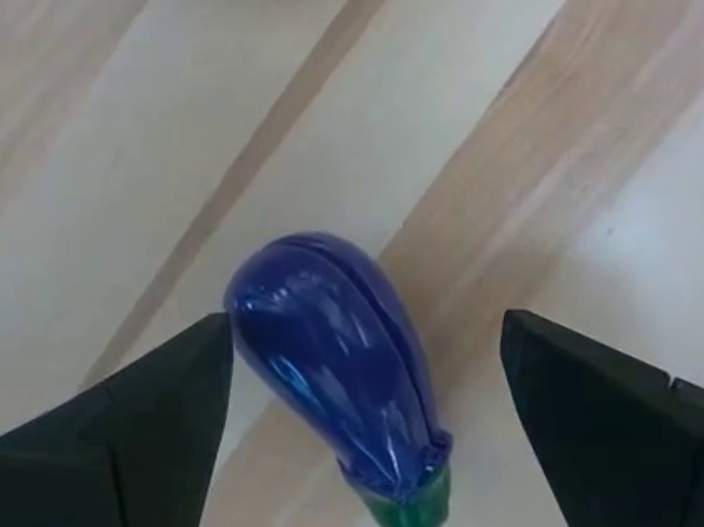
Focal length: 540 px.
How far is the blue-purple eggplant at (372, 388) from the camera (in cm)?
11.7
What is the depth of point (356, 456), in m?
0.110
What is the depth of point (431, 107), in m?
0.134
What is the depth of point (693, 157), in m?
0.127
